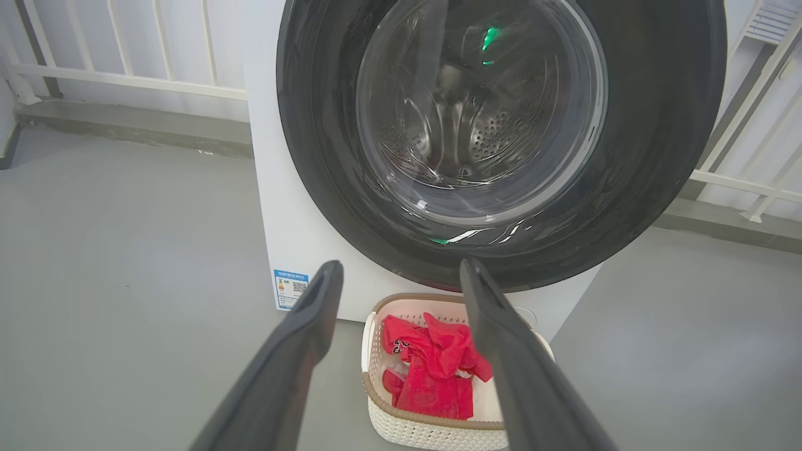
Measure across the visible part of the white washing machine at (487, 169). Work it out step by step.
True size ~ 56.0 cm
Edges: (256, 169), (692, 169)
Apparent size = 692 - 256 = 436 px
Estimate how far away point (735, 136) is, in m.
1.253
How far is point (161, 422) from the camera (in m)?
0.453
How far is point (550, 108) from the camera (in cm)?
41.0
